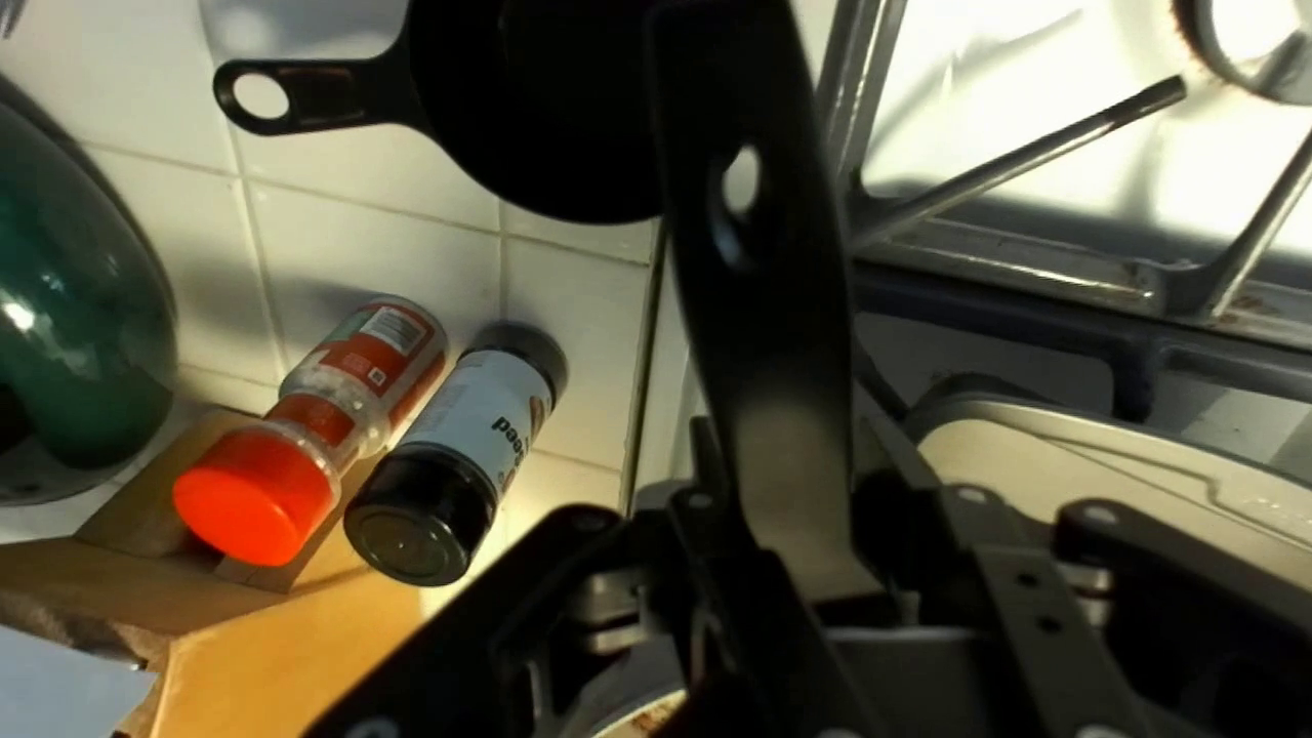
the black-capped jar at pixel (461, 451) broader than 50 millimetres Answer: no
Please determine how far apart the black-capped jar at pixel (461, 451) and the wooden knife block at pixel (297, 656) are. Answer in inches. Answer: About 6.1 inches apart.
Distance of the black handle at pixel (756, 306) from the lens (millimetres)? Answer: The camera is 116 millimetres from the black handle at pixel (756, 306).
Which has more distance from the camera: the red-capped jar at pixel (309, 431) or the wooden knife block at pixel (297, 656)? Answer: The wooden knife block sits farther back.
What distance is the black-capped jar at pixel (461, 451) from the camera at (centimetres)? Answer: 25.9 centimetres.
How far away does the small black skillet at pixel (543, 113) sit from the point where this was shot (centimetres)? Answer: Looks like 25.2 centimetres.
